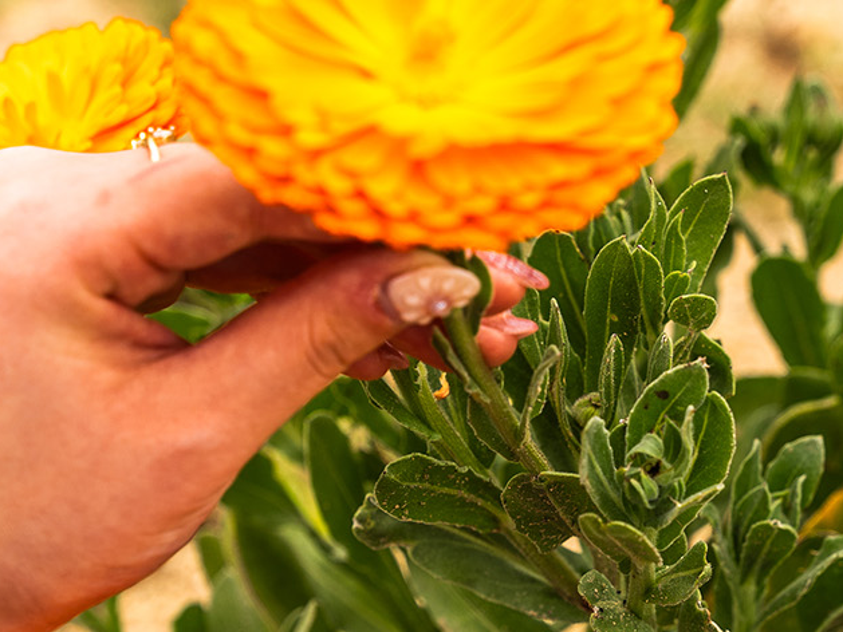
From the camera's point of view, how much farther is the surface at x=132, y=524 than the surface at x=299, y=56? 2.3 in.
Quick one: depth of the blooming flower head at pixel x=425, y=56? 13.8 in.
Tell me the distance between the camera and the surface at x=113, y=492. 15.7 in.
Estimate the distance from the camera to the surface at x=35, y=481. 15.7 in.
